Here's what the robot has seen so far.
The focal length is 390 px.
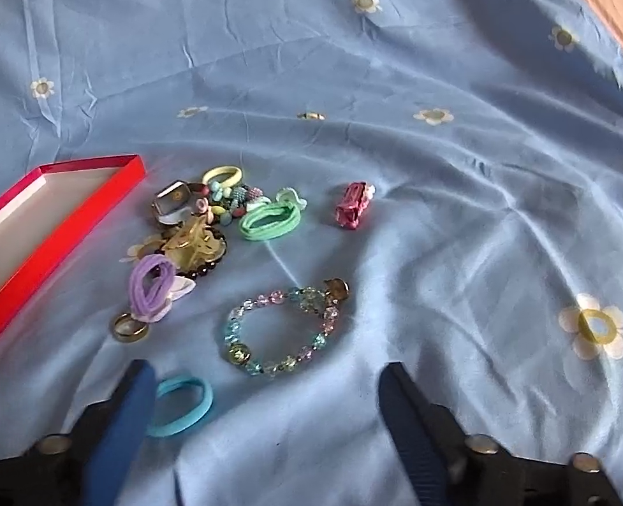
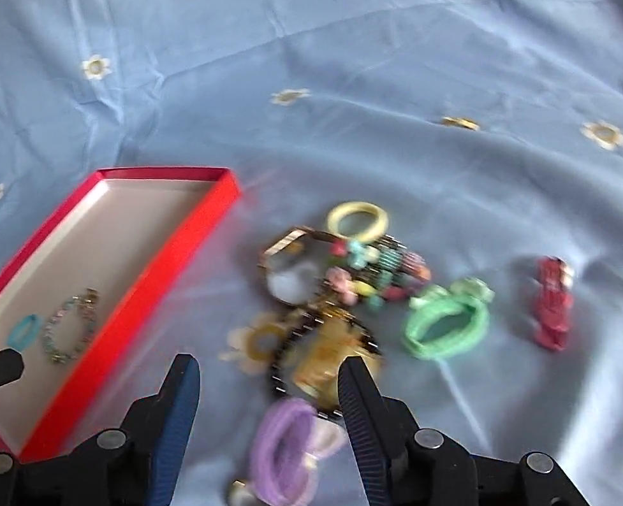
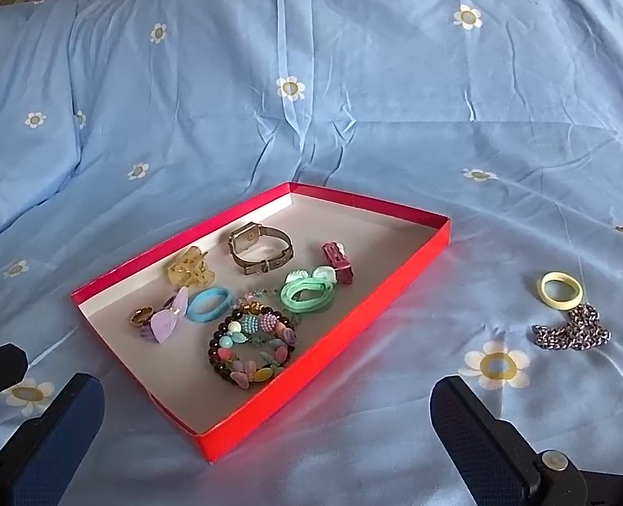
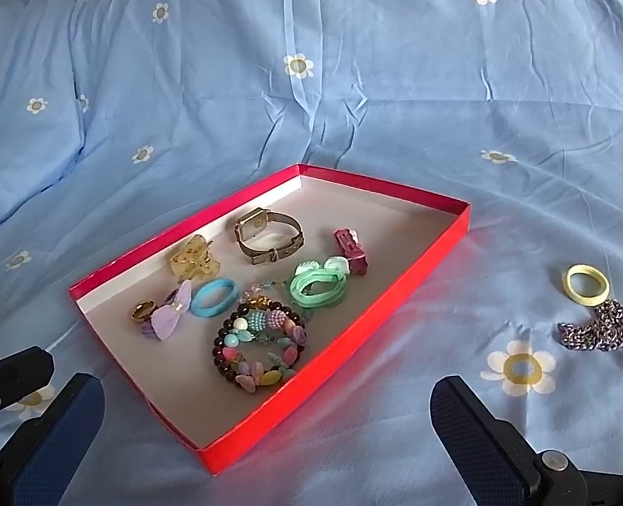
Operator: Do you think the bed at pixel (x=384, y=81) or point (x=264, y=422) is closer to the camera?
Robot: point (x=264, y=422)
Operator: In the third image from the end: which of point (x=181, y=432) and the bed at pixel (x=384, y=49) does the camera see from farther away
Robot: the bed at pixel (x=384, y=49)
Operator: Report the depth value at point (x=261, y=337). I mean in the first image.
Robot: around 0.203 meters
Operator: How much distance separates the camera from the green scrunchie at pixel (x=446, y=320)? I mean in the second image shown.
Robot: around 0.190 meters
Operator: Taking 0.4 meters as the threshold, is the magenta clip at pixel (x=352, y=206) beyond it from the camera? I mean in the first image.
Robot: nope
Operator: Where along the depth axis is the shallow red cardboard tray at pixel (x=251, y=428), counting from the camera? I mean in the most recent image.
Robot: around 0.175 meters
